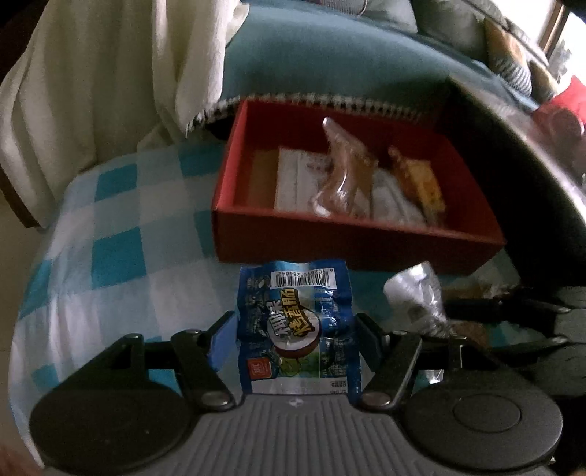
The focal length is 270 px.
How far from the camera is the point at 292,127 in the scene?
30.8cm

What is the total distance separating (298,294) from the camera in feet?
0.45

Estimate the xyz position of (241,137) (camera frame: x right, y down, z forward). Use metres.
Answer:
(-0.058, -0.129, 0.278)

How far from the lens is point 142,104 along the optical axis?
0.27 m

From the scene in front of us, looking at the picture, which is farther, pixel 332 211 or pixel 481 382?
pixel 332 211

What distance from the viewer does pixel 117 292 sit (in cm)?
19.8

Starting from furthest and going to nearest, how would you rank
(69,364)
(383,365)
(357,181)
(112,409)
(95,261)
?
1. (357,181)
2. (95,261)
3. (69,364)
4. (383,365)
5. (112,409)

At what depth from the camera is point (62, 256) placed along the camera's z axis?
0.20 meters

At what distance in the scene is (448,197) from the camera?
12.28 inches

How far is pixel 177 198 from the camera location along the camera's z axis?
0.26 metres

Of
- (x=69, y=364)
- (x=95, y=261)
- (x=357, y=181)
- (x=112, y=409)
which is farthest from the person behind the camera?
(x=357, y=181)

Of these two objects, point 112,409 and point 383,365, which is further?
point 383,365

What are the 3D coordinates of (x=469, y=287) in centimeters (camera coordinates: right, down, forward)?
(20.3, 3.7, 27.0)

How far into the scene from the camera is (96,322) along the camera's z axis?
0.18 meters

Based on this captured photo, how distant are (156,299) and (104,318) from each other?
51 mm

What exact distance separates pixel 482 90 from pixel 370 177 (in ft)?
1.08

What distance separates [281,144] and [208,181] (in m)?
0.10

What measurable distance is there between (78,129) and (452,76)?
56.0cm

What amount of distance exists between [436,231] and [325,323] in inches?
5.41

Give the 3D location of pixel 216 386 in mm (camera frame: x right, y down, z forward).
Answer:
(-20, 34, 64)

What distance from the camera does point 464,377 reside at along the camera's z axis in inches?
2.41

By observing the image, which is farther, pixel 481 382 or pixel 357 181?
pixel 357 181

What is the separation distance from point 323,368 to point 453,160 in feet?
1.05
